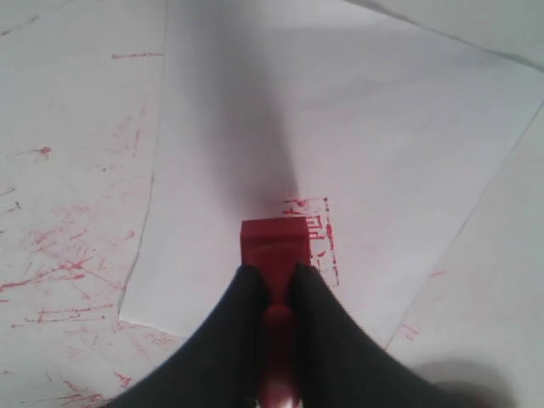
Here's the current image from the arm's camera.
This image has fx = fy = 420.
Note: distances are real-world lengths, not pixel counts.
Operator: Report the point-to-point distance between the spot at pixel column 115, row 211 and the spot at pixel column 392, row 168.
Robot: 0.102 m.
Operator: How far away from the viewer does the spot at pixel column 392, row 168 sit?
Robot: 0.135 m.
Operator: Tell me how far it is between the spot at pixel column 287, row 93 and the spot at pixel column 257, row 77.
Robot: 0.010 m.
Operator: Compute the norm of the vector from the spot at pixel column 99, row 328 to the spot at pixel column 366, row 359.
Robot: 0.156 m.
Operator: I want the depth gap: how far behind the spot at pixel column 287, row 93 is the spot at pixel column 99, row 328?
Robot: 0.064 m.
